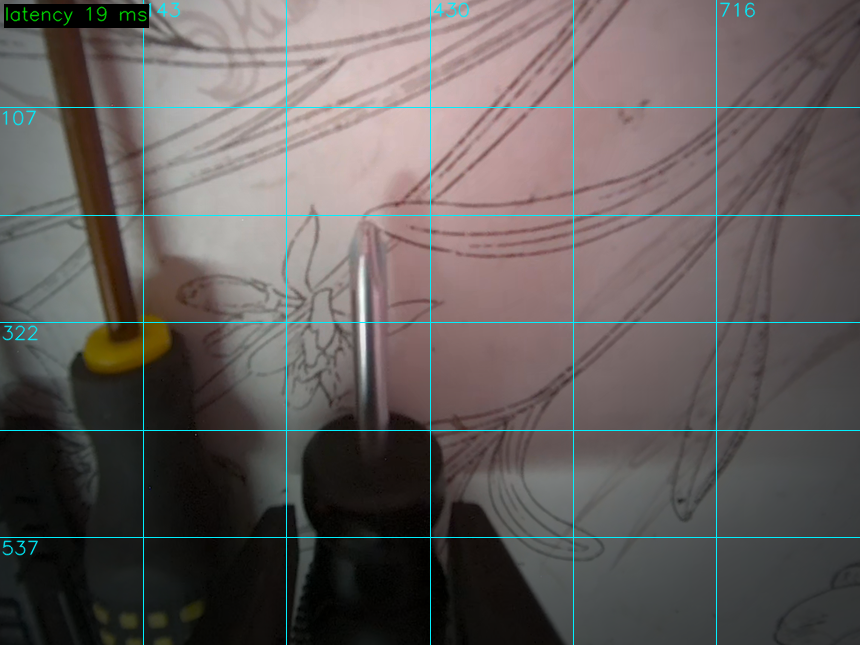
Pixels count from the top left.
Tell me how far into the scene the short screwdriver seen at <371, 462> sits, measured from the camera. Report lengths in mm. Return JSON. {"estimate_mm": 88}
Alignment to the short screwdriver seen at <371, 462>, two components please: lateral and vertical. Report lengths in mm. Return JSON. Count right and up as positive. {"right_mm": -1, "up_mm": 18}
